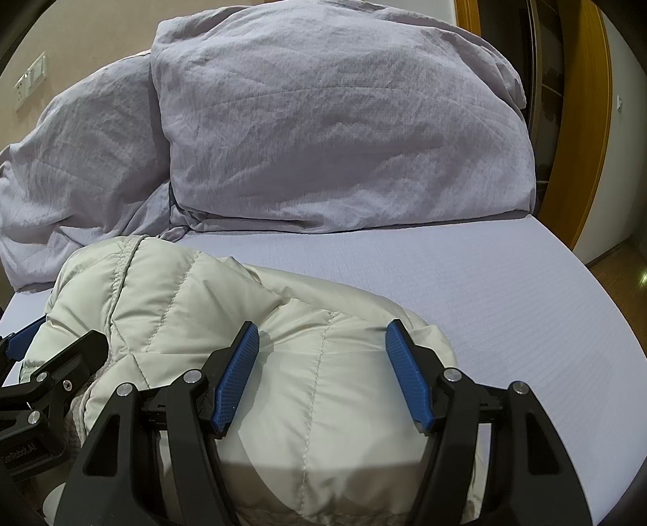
### Depth reading at the spot at pixel x=193, y=346? Answer in a sentence.
From the viewpoint of this photo, the spot at pixel x=193, y=346 is 3.9 inches away.

### Estimate how far from the lens the spot at pixel x=109, y=212 is. Answer in a sentence.
The distance between the lens and the spot at pixel x=109, y=212 is 10.4 inches.

### From the camera, how far is the spot at pixel x=300, y=110? Answer in a sentence.
Seen from the camera, the spot at pixel x=300, y=110 lies at a depth of 8.5 inches.

### Which sits further from the lens, the spot at pixel x=223, y=139 or the spot at pixel x=366, y=358? Answer in a sentence.
Ranking the spot at pixel x=366, y=358 and the spot at pixel x=223, y=139 by depth, the farther comes out as the spot at pixel x=223, y=139.

### What's the distance from my viewpoint to the spot at pixel x=141, y=169? Answer in a sentence.
The camera depth at the spot at pixel x=141, y=169 is 10.9 inches.

